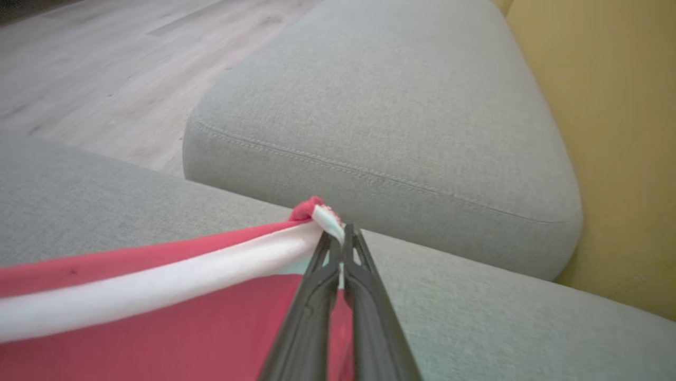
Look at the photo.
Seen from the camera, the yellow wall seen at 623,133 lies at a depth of 12in.
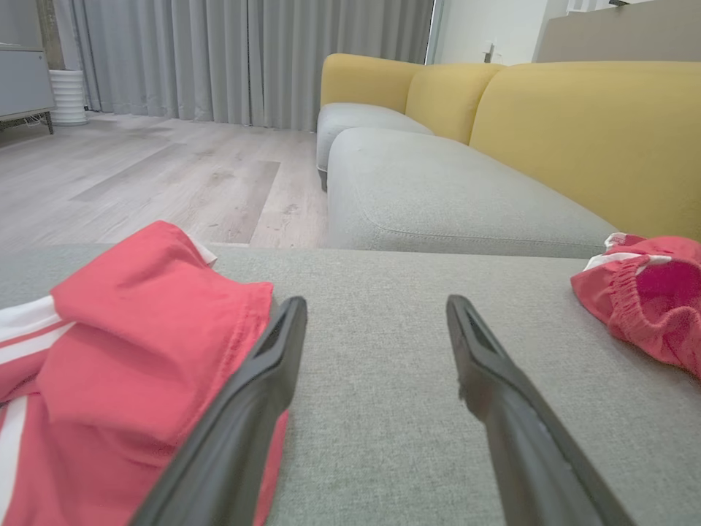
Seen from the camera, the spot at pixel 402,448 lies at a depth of 7in.
